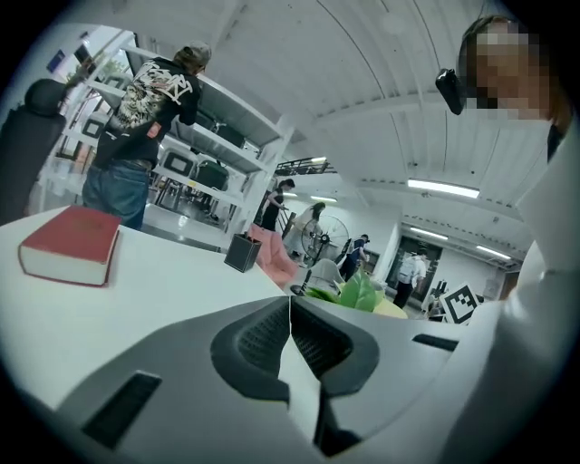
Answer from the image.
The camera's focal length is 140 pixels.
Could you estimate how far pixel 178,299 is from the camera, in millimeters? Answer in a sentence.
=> In camera coordinates, pixel 178,299 has a depth of 218 mm.
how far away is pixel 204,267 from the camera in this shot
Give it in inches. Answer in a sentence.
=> Pixel 204,267 has a depth from the camera of 15.4 in.
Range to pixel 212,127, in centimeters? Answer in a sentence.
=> The z-distance from the camera to pixel 212,127 is 102.5 cm.
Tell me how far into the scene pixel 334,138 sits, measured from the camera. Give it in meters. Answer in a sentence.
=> The depth of pixel 334,138 is 2.423 m.
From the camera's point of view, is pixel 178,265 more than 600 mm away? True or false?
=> False.
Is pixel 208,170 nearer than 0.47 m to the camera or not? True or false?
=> False.
